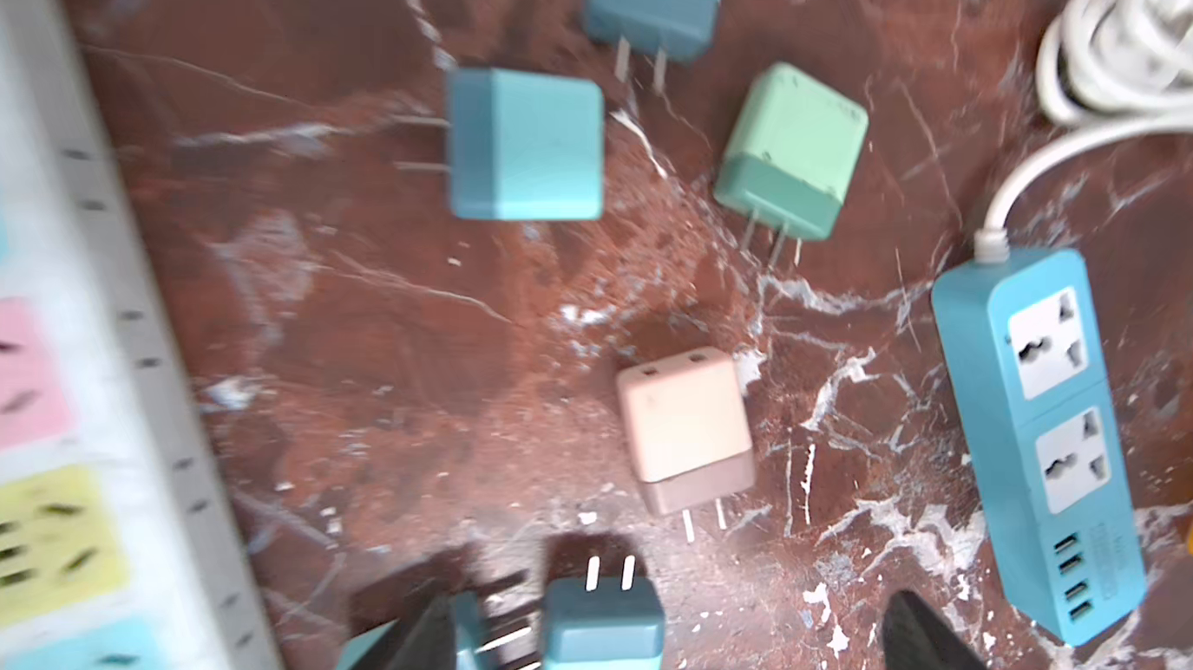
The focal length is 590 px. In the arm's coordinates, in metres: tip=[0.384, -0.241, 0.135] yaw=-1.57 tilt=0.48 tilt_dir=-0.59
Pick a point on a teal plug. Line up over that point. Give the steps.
Teal plug: at (601, 663)
Going straight down, the gripper lands at: (573, 413)
Gap right in the image ≈ 0.005 m
Gap up in the image ≈ -0.075 m
Image right, in the arm's axes = (cos(yaw), sin(yaw)) = (cos(-1.57), sin(-1.57)) = (0.001, -1.000)
Image up, in the arm's axes = (-sin(yaw), cos(yaw)) = (1.000, 0.001)
Move = gap right × image right + gap up × image up = 0.005 × (0.001, -1.000) + (-0.075) × (1.000, 0.001) = (-0.075, -0.005) m
Target = tip + move = (0.384, -0.241) + (-0.075, -0.005) = (0.309, -0.246) m
Distance to move = √((-0.075)² + (-0.005)²) = 0.075 m
Lined up before moving (within 0.02 m)? 0.075 ≥ 0.02, so no
